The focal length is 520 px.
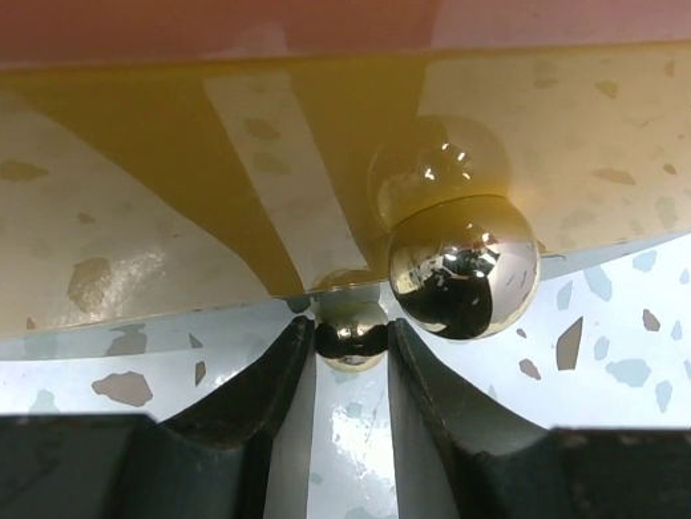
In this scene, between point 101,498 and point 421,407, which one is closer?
point 101,498

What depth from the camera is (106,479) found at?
0.034 metres

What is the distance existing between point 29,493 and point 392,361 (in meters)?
0.106

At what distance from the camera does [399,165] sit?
0.082 meters

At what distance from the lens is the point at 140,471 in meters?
0.039

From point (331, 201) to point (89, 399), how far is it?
0.148m

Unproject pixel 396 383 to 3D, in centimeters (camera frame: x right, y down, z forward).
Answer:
(1.2, 3.0, 12.6)

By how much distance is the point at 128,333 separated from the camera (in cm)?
19.7

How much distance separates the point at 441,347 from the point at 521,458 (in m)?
0.180

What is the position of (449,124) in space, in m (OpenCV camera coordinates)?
(0.015, -0.020, 0.076)

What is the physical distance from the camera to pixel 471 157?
0.278 ft

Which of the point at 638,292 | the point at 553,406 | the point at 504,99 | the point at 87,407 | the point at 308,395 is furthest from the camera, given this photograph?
the point at 638,292

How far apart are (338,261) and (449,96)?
0.164 feet

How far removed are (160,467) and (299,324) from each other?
99mm

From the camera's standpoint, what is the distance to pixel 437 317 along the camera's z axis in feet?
0.318

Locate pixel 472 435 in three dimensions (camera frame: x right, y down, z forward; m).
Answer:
(0.017, 0.024, 0.069)

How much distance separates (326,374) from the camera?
0.679 feet

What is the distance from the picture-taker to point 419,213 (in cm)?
9.8

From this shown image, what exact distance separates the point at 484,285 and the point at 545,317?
0.154m

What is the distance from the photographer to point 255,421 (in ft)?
0.256

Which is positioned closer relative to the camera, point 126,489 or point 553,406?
point 126,489

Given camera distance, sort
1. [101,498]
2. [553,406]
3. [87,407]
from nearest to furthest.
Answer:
1. [101,498]
2. [87,407]
3. [553,406]

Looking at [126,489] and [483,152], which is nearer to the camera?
[126,489]
